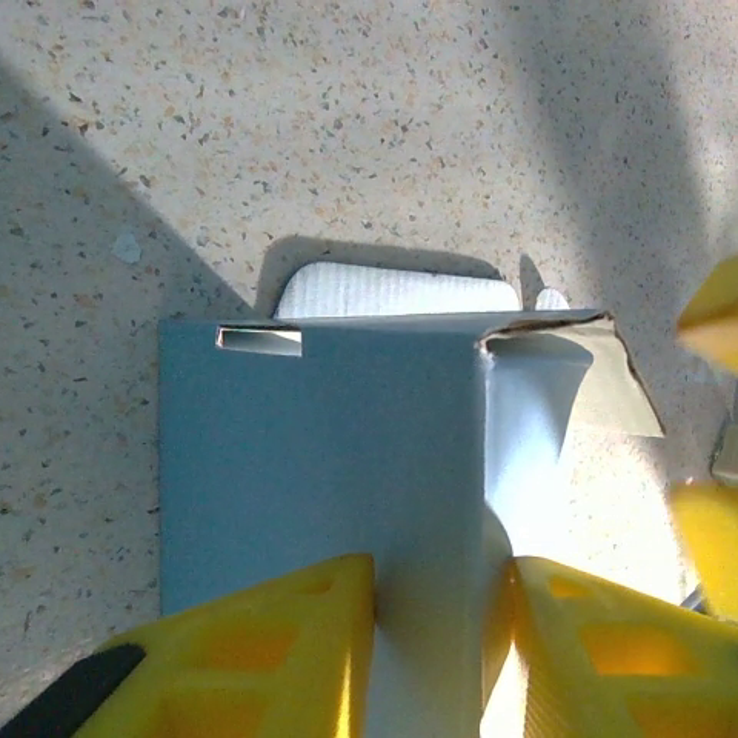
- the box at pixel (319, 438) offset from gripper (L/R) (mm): left by 20
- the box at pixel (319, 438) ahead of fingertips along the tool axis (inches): 0.7
